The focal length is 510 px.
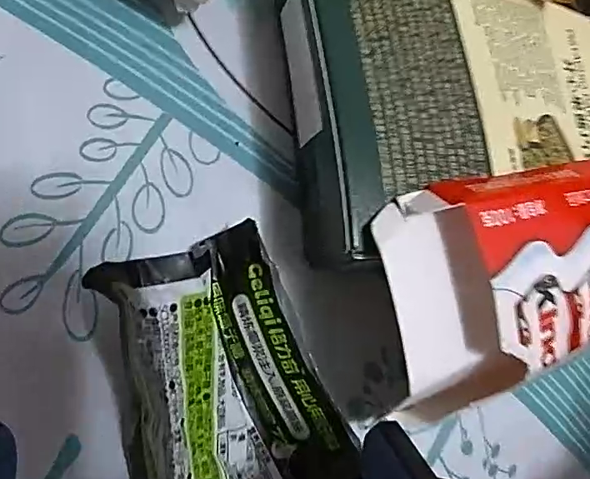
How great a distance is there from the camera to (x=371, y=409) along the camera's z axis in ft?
0.459

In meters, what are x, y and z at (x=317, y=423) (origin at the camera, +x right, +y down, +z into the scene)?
(0.006, 0.041, 0.112)

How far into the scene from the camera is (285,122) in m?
0.142

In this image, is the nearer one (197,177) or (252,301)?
(252,301)

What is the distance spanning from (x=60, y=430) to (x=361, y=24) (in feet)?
0.411

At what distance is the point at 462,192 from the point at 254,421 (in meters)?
0.069

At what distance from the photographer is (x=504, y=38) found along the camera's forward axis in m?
0.137

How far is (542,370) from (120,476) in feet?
0.351

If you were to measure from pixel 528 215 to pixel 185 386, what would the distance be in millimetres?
85

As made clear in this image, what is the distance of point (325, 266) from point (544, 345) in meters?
0.057

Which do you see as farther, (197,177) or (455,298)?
(197,177)

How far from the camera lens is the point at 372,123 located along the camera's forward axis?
0.116 m

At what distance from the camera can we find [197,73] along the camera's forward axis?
0.444ft

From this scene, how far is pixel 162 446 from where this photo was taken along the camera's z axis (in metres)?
0.100

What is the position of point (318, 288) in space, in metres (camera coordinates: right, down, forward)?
(0.007, 0.013, 0.138)

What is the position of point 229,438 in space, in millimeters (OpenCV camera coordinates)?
(-13, 43, 105)

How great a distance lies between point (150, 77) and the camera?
13.1 centimetres

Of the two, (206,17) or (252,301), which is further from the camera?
(206,17)

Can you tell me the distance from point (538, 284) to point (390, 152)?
0.045 meters

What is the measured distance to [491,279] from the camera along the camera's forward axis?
0.102 metres

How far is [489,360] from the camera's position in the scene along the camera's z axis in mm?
107
